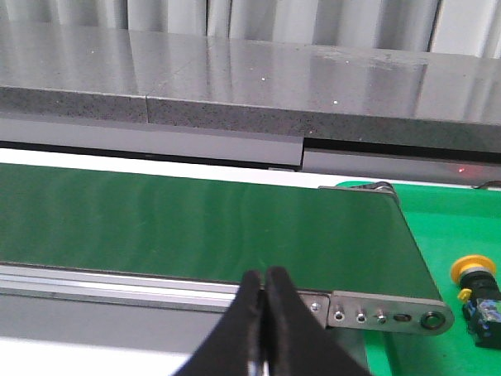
Is the green conveyor belt within 4 centimetres of the gripper's line of approach? (Y/N)
N
Exercise: find the lateral displacement from the fingertips to the button. Reply in plain English.
Compared with the fingertips, the button sits off to the side by 17.7 centimetres to the right.
Relative to where the hand is now, is the green tray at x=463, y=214 left or right? Reply in plain English.
Relative to the gripper, the green tray is on the right.
